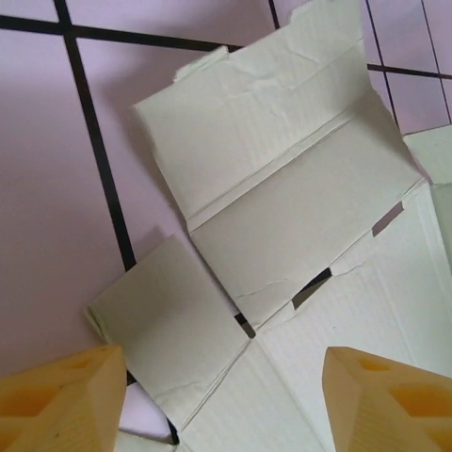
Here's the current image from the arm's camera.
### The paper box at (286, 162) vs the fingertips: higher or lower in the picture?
Higher

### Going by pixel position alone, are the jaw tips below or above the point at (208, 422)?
Above

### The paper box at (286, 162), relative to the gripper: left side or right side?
Right

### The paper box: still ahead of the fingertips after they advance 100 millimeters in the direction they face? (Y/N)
N

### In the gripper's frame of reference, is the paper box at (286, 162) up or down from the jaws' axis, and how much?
31 millimeters up

